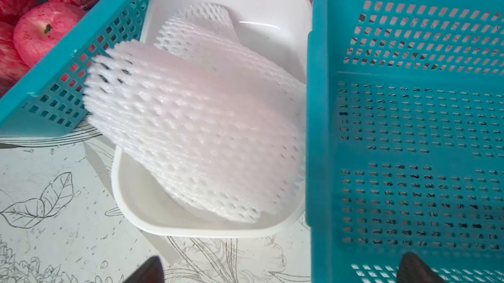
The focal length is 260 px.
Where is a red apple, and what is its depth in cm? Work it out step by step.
Position in the image: (47, 22)
Endpoints: (18, 51), (65, 4)
Size in pixels = sqrt((65 - 18)^2 + (51 - 4)^2) = 66 px
Real size: about 5.6 cm
Distance = focal length * real size / size in pixels = 260 * 5.6 / 66 = 22.1 cm
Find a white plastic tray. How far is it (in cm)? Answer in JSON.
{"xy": [268, 5], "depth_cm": 30.1}
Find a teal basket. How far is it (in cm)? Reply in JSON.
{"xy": [484, 94], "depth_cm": 31.9}
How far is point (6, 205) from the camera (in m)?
0.250
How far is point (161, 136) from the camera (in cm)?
18.4
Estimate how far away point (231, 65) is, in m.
0.221
